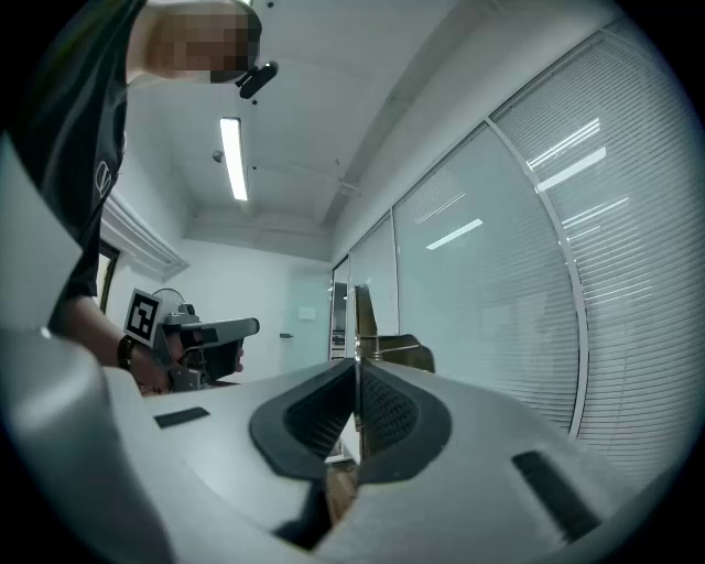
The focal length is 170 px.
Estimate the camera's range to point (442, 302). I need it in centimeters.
95.0
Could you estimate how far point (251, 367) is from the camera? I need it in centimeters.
249.1
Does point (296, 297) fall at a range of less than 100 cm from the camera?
No.
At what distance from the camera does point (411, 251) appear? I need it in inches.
50.7
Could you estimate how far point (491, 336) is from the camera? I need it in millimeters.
629
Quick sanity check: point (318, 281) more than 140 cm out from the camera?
Yes.
